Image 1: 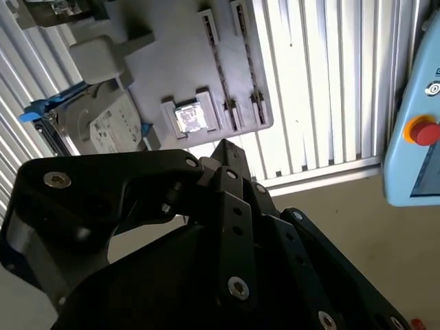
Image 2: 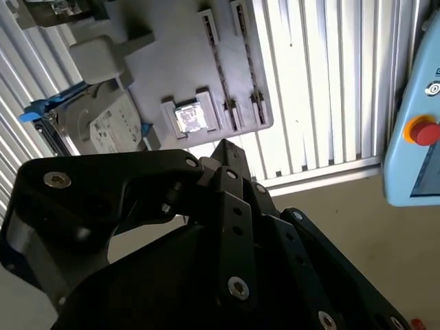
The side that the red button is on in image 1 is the right.
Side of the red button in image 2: right.
